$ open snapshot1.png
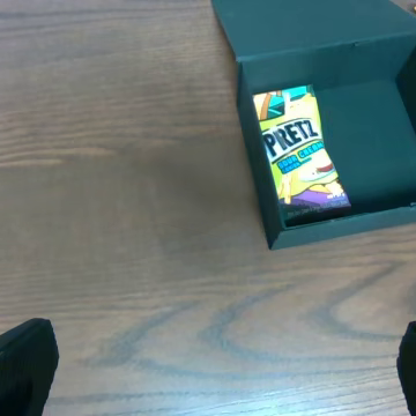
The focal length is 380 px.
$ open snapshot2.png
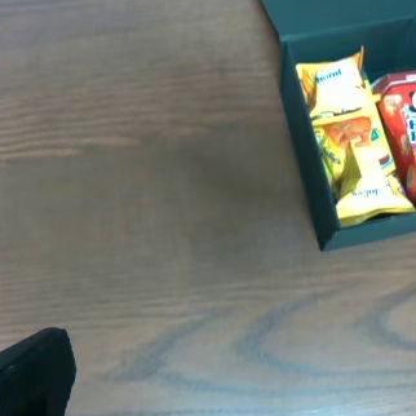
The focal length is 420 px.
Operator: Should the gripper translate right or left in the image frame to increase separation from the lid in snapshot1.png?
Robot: left
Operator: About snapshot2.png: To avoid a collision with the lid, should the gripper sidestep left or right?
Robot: left
